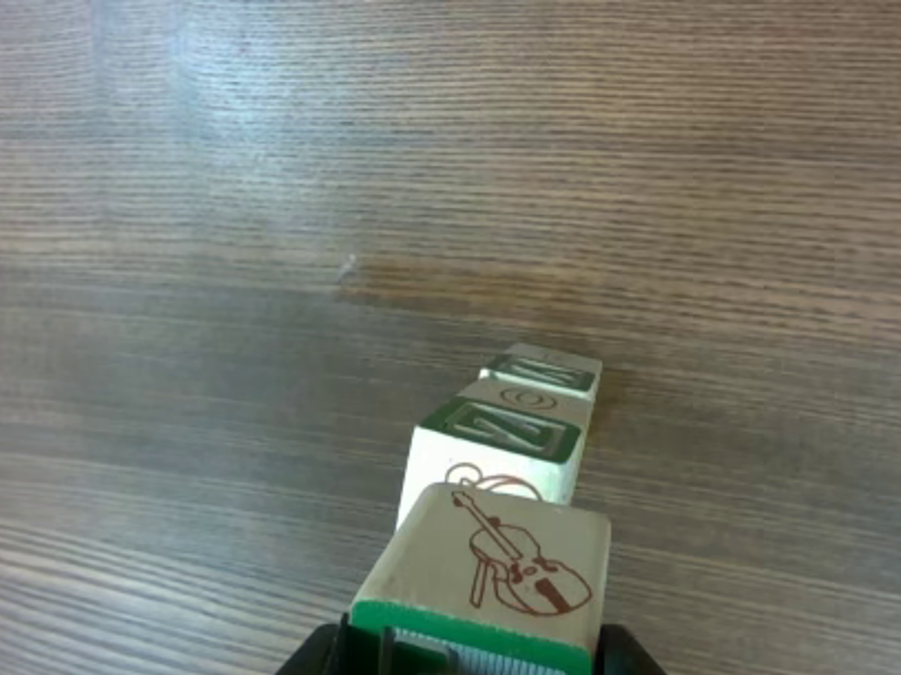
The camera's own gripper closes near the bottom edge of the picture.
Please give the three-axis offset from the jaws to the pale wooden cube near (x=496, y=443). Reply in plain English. In the tool frame, the pale wooden cube near (x=496, y=443) is offset from the fingertips by 0.4 centimetres right, 0.5 centimetres up and 5.1 centimetres forward.
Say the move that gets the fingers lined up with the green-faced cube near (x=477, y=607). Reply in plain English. Getting the TCP in line with the green-faced cube near (x=477, y=607) takes 0.1 centimetres right and 1.1 centimetres up.
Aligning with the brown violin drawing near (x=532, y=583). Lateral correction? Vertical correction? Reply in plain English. The gripper is lined up with the brown violin drawing near (x=532, y=583) once it moves 0.8 centimetres right and 1.0 centimetres up.
